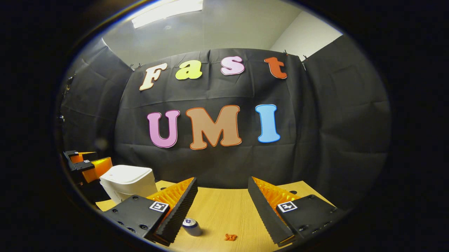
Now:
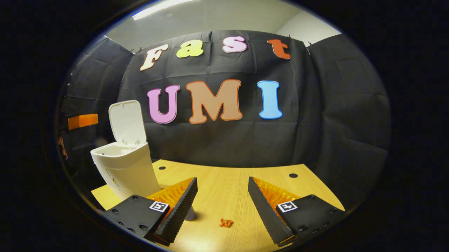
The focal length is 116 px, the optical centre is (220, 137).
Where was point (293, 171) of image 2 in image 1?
[292, 188]
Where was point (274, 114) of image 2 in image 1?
[273, 138]
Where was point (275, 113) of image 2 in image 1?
[274, 136]
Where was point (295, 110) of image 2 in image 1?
[292, 131]
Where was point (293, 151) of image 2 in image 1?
[292, 171]
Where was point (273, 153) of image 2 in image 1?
[273, 174]
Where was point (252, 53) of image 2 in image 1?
[249, 74]
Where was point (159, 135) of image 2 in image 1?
[160, 158]
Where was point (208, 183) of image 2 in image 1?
[211, 204]
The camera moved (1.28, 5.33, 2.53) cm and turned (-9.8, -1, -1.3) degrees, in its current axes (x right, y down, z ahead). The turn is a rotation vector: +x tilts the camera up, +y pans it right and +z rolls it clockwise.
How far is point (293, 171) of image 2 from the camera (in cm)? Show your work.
In image 1: (292, 188)
Lens distortion: too large to triangulate
Depth ≈ 55.8 cm
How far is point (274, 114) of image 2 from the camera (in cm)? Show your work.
In image 1: (273, 138)
Lens distortion: too large to triangulate
Depth ≈ 65.8 cm
